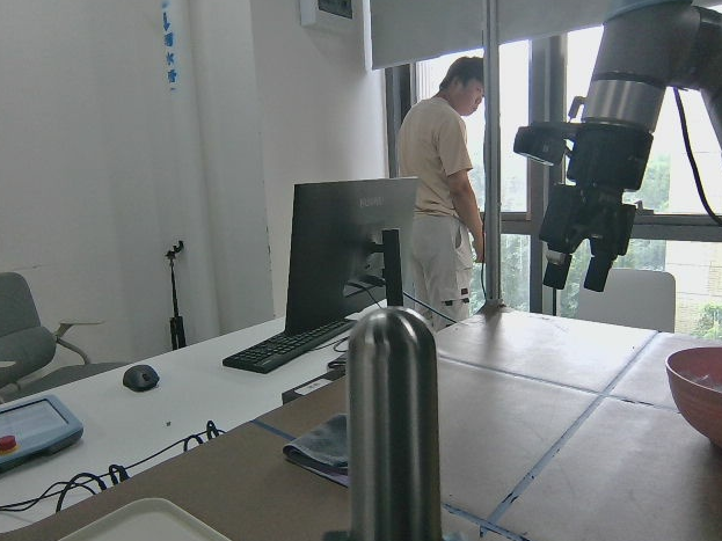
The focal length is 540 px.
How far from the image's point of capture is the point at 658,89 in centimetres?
52.4

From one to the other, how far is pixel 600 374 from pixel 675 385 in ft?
0.85

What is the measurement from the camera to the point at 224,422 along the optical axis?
1041 millimetres

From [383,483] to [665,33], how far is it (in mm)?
563

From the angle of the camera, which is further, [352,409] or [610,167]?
[610,167]

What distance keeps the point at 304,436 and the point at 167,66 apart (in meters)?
2.33

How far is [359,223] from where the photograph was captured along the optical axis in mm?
1227

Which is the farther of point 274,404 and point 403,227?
point 403,227

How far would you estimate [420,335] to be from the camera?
110 mm

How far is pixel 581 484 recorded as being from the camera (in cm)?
63.1

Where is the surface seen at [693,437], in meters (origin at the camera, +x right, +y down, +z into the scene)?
(0.447, 0.225, 0.724)

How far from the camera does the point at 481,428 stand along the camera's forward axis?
0.78 meters

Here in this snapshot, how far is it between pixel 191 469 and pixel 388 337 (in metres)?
0.68

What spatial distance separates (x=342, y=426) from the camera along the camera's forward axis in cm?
75.8

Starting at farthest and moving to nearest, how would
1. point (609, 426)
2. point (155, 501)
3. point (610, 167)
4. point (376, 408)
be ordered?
point (609, 426) → point (155, 501) → point (610, 167) → point (376, 408)

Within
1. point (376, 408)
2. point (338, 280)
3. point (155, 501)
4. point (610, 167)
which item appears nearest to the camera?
point (376, 408)

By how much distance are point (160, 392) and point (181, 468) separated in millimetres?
552

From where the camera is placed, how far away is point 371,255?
4.265 feet

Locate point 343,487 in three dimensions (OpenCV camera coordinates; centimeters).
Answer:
(-2.1, 25.9, 64.3)

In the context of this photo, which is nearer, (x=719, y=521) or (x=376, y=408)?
(x=376, y=408)

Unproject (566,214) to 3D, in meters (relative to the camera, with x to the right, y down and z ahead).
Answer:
(0.205, -0.056, 0.542)

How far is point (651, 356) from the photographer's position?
1032 millimetres

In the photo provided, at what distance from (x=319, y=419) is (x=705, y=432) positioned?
0.52 metres
